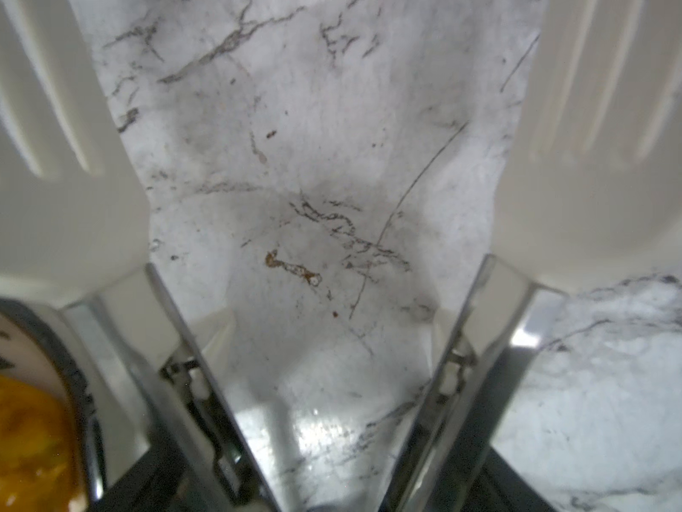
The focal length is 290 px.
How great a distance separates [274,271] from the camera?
3.61 inches

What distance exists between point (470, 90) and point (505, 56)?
0.01 m

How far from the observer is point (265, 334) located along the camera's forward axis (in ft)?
0.31

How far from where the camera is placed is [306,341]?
9.6 cm

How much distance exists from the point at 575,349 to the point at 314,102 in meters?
0.12

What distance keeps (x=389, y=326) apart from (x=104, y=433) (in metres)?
0.09

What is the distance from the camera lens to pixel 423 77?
86 millimetres

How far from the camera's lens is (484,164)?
3.58 inches

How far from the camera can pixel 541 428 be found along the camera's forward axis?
4.16 inches

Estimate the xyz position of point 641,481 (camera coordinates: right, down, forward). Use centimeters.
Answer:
(10.7, 7.5, 11.1)

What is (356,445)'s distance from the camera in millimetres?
102

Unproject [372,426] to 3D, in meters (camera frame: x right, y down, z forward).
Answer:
(0.011, 0.055, 0.102)

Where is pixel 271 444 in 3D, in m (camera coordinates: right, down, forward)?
(-0.025, 0.061, 0.100)

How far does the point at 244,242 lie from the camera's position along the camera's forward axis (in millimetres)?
90

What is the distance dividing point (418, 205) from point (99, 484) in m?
0.12

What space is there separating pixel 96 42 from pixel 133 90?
16mm

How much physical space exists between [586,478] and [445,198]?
107mm

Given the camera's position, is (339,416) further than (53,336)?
Yes

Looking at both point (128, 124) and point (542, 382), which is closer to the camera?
point (128, 124)

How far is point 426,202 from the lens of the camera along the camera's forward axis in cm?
9.2
